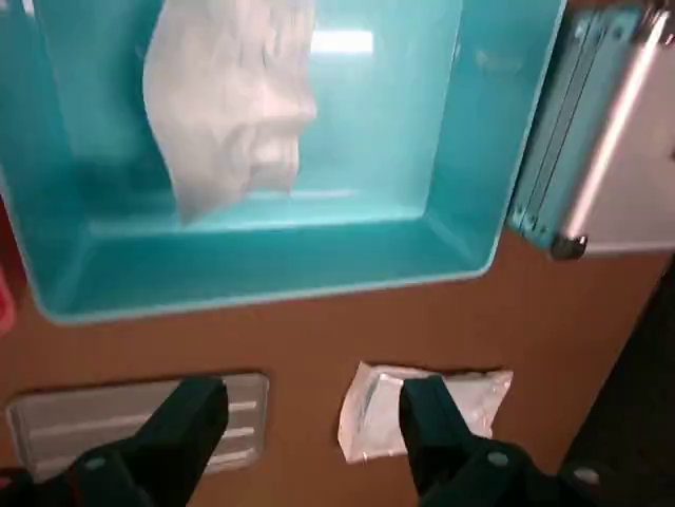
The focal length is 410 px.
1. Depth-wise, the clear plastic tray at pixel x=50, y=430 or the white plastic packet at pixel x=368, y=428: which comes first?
The clear plastic tray.
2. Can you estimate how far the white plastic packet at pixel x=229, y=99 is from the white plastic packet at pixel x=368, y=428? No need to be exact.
Approximately 42 cm.
